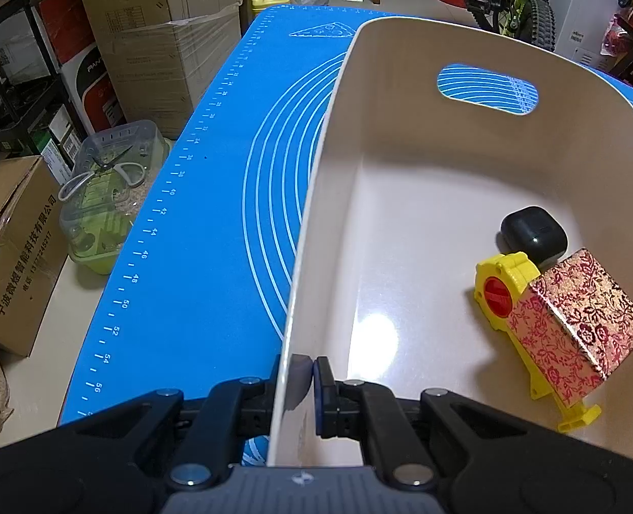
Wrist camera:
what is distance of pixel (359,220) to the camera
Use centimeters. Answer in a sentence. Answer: The distance from the camera to pixel (359,220) is 26.4 centimeters.
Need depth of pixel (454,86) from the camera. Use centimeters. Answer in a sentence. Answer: Seen from the camera, pixel (454,86) lies at a depth of 37.4 centimeters.
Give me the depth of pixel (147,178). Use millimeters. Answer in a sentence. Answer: The estimated depth of pixel (147,178) from the camera is 709 millimeters.
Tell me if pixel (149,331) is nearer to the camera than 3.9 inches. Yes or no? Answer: no
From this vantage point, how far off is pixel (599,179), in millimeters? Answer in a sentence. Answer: From where the picture was taken, pixel (599,179) is about 222 millimeters away.
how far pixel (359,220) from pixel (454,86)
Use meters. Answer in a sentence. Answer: The 3D distance between pixel (359,220) and pixel (454,86) comes to 0.233 meters.
